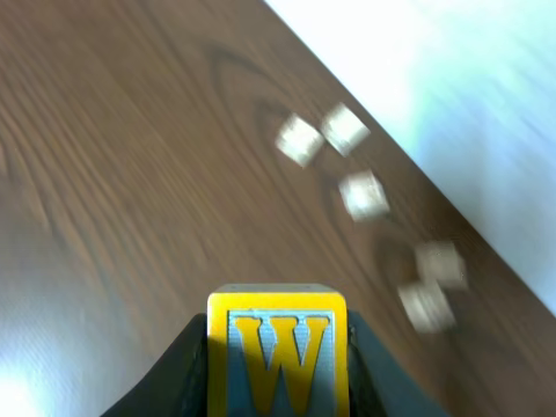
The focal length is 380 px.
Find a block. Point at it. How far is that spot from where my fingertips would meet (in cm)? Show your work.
Where the fingertips would meet: pixel (270, 345), depth ≈ 9.5 cm
Block: pixel (276, 322), depth ≈ 8.3 cm
Ahead = object depth − fingertip depth = 8.3 − 9.5 = -1.2 cm
Right of the fingertips ≈ 0.1 cm
Down from the fingertips ≈ -0.9 cm
Total distance = √(ahead² + right² + down²) = √((-1.2)² + 0.1² + (-0.9)²) = 1.5 cm
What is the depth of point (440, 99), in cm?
35.3
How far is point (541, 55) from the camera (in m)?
0.262
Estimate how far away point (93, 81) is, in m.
0.401
